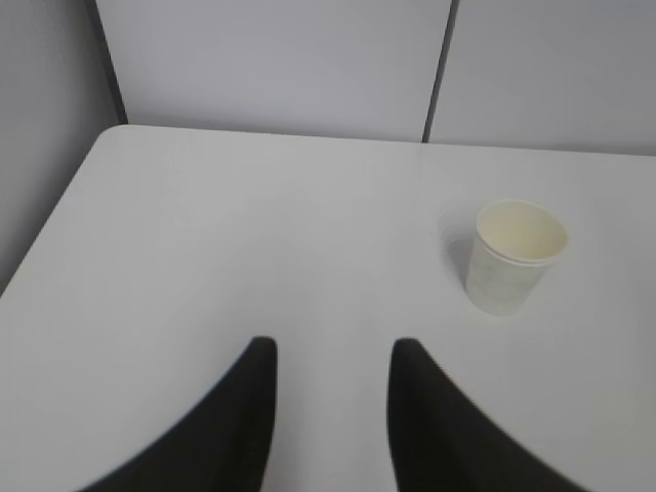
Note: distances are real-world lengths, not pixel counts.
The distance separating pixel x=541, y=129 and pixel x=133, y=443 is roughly 559 millimetres.
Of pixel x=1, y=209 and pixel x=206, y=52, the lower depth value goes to pixel x=1, y=209.
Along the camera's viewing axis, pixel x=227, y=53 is 582 millimetres out.
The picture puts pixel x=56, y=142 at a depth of 568 millimetres.
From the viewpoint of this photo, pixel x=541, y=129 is 632 millimetres away.
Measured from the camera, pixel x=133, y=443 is 363 millimetres away.
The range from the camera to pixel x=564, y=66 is 569 millimetres.
